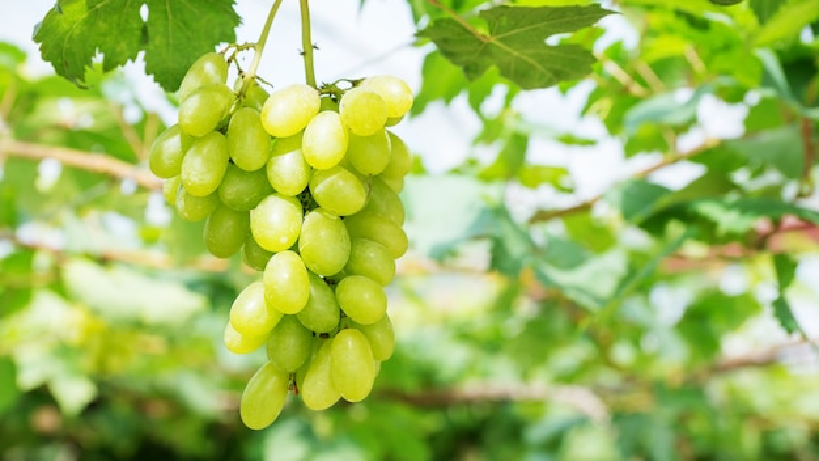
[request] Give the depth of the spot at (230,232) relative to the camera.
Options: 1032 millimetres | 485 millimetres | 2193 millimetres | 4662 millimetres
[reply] 485 millimetres
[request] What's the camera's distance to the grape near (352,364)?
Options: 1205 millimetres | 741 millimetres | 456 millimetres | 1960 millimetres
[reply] 456 millimetres
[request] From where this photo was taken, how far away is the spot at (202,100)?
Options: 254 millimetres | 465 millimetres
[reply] 465 millimetres
